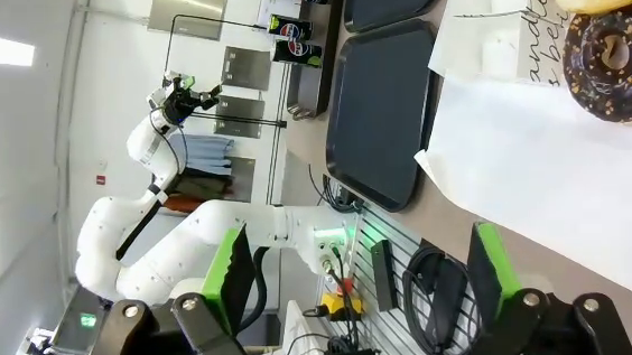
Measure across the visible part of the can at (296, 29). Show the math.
Actual span ≈ 11.4 cm
Endpoints: (269, 24), (311, 33)
Span in the image = √((311 − 269)² + (33 − 24)²) = 43 px
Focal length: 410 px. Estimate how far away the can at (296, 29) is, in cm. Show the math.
Distance from the camera = focal length × actual span / span in the image = 410 × 11.4 / 43 = 108.7 cm
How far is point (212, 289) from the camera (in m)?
0.10
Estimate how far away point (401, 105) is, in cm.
57.8
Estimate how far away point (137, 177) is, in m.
3.43
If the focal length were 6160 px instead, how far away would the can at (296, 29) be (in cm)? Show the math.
Distance from the camera = focal length × actual span / span in the image = 6160 × 11.4 / 43 = 1633.1 cm
